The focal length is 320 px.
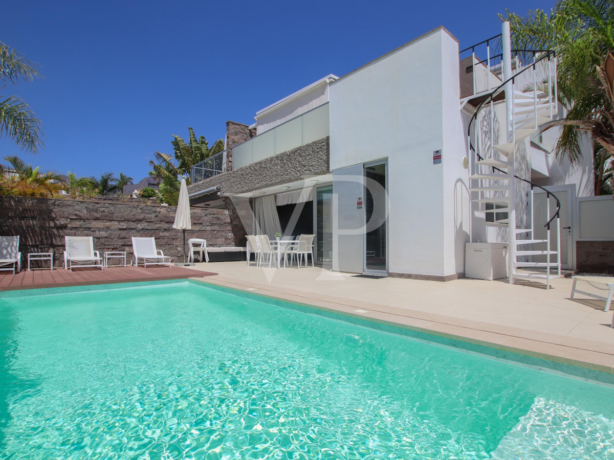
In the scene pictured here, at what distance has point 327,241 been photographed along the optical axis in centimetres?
941

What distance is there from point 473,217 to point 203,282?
5841mm

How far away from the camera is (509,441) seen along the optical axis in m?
1.67

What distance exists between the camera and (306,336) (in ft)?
11.2

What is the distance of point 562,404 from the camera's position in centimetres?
196

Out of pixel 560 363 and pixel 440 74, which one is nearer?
pixel 560 363

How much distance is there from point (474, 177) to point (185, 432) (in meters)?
6.24

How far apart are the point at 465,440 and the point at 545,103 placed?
6803mm

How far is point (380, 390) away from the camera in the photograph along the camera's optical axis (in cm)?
228

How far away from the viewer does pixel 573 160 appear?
931 centimetres

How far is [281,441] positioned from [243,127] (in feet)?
46.1

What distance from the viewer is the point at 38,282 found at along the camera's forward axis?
584cm

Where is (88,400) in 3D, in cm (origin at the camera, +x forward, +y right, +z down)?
(213, -145, 113)

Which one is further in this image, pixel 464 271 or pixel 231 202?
pixel 231 202

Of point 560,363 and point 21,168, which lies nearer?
point 560,363

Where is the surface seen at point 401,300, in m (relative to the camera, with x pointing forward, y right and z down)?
(4.29, 1.26, 0.94)

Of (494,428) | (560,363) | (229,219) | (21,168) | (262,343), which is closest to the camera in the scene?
(494,428)

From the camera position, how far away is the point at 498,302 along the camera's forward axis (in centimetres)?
404

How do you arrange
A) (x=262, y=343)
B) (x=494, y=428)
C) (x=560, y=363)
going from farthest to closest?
(x=262, y=343), (x=560, y=363), (x=494, y=428)

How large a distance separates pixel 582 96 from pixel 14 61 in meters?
12.2

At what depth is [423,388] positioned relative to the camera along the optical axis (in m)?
2.27

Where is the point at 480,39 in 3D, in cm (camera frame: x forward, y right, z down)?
(662, 358, -394)

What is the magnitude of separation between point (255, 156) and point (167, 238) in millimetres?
4198
